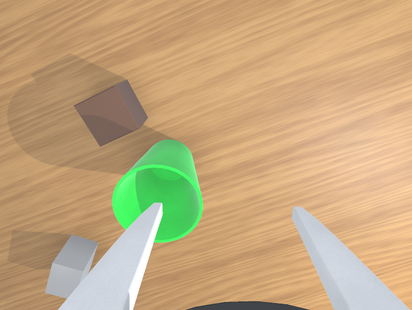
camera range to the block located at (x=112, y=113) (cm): 28.0
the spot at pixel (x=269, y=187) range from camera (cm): 37.1
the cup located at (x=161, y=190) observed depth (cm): 33.9
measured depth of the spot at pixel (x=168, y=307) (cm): 45.3
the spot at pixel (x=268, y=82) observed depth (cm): 31.9
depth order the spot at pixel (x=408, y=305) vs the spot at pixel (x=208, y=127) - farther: spot at pixel (x=408, y=305)
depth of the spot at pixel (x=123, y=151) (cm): 34.9
